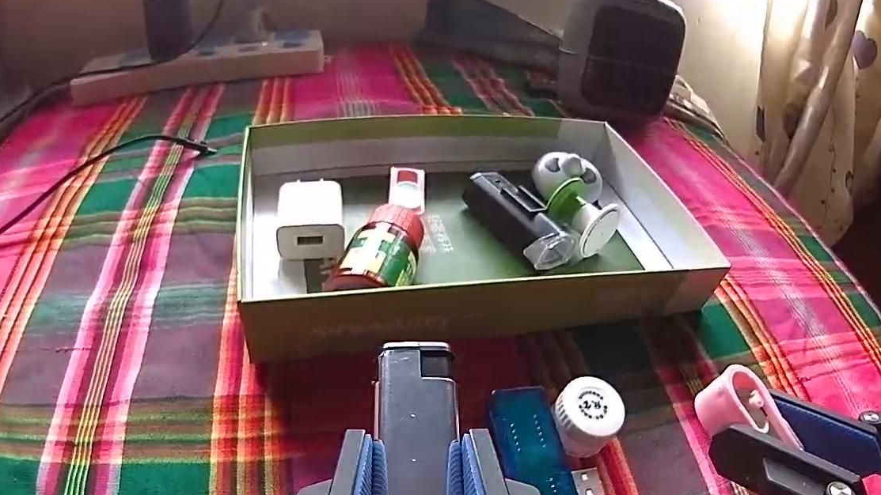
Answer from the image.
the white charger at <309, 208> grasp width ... 3 cm.
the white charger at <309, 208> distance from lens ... 23 cm.
